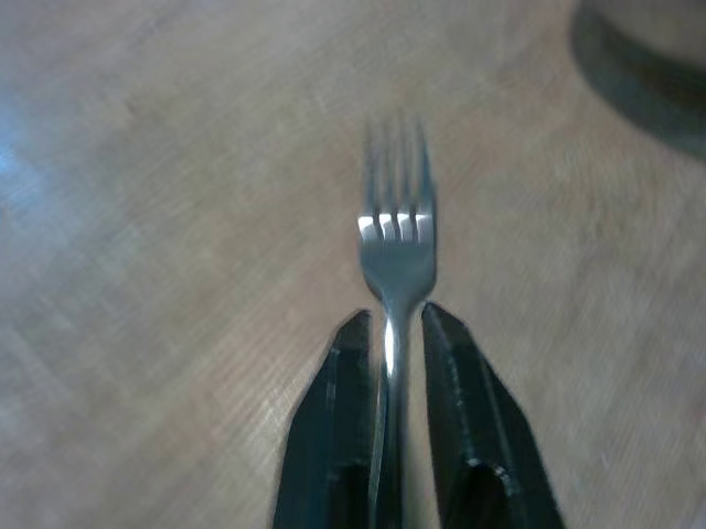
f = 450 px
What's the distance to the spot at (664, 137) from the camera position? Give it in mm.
It's roughly 145 mm from the lens.
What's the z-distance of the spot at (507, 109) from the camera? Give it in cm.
I'd say 16.0 cm.
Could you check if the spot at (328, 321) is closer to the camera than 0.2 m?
yes
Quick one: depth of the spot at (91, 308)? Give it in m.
Somewhere near 0.131 m.
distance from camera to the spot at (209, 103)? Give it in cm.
Maybe 17.9 cm.
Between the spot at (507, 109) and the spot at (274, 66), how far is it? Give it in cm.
Approximately 9.7 cm.
